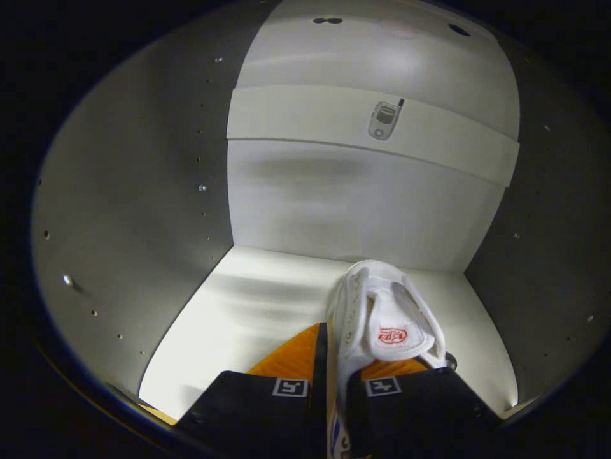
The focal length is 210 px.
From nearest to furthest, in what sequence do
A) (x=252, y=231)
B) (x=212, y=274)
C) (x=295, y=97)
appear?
(x=295, y=97) → (x=212, y=274) → (x=252, y=231)

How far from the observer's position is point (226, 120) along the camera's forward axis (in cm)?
18.9

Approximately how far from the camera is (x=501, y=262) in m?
0.16

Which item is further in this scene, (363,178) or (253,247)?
(253,247)

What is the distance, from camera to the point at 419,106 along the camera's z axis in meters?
0.15

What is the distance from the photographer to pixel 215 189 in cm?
21.1

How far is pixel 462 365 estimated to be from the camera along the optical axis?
101 mm

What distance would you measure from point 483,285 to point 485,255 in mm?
47

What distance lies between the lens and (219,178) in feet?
0.70

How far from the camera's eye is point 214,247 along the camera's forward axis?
0.760 ft

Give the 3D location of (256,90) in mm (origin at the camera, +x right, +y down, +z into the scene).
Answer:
(-59, -167, 168)

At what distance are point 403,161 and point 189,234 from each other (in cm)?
22.5

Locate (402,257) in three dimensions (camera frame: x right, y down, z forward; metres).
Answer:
(0.123, 0.041, 0.244)

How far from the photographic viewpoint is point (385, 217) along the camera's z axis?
0.22 meters

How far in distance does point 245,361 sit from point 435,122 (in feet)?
0.99

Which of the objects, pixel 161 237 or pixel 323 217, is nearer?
pixel 161 237

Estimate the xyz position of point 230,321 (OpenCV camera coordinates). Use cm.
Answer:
(-7.1, 9.3, 16.4)

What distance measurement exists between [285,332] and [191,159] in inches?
7.52

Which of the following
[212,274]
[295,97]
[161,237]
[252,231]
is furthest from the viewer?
[252,231]

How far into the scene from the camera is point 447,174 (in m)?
0.18

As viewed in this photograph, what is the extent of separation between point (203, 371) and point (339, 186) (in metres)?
0.23

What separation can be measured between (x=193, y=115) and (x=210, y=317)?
0.21 metres
